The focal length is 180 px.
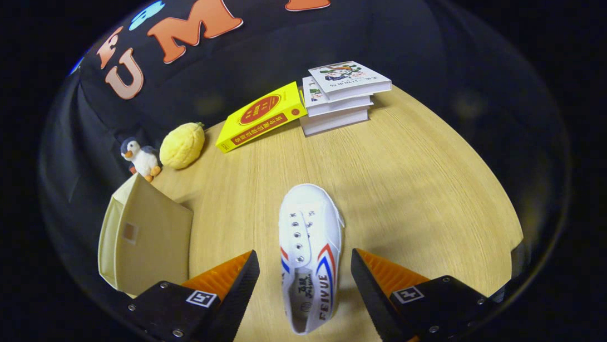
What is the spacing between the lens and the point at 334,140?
372 millimetres

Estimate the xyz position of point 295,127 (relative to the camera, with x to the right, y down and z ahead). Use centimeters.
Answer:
(-2.1, -12.6, 45.1)

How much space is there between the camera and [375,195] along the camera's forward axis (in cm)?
25.1

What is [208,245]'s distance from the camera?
11.16 inches

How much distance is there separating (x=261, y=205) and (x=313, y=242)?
5.84 inches

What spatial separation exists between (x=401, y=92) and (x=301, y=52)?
0.368 m

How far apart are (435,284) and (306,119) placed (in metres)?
0.399

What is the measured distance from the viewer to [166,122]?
68.3 centimetres

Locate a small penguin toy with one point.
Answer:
(141, 159)

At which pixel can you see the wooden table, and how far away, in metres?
[413,195], 0.226 metres

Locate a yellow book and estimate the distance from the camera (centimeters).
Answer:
(261, 116), 42.4 centimeters

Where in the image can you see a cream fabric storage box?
(144, 240)

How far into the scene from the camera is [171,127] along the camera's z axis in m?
0.714

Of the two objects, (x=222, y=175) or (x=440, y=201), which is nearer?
(x=440, y=201)

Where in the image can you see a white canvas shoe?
(309, 250)

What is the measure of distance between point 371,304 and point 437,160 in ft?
0.912

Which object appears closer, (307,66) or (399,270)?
(399,270)

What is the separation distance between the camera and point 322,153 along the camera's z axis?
354 millimetres

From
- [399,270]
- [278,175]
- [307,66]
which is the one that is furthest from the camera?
[307,66]

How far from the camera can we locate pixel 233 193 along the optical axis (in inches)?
14.10

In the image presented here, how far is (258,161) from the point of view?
1.325 ft

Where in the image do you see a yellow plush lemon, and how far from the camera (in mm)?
[182, 145], 452 mm

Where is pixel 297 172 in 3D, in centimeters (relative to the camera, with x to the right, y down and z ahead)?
(-1.0, 0.3, 34.0)
